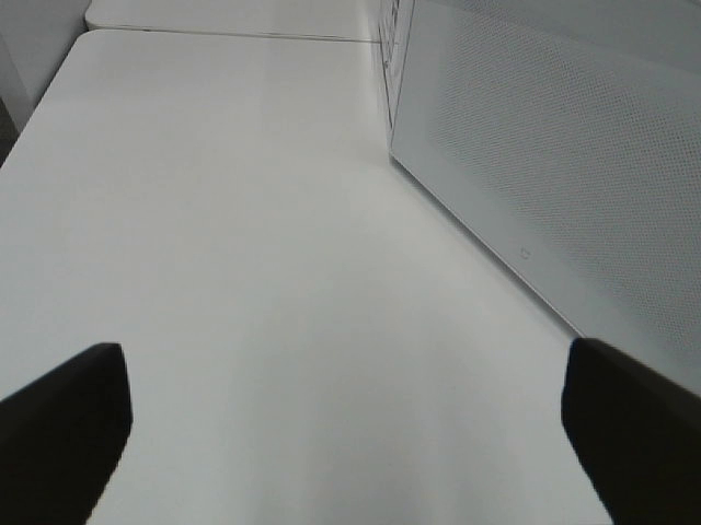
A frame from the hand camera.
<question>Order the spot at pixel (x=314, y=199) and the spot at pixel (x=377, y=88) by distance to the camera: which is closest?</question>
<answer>The spot at pixel (x=314, y=199).</answer>
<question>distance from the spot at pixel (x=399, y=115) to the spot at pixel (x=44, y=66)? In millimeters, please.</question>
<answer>391 millimeters.</answer>
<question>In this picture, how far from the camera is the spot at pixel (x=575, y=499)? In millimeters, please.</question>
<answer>318 millimeters.</answer>
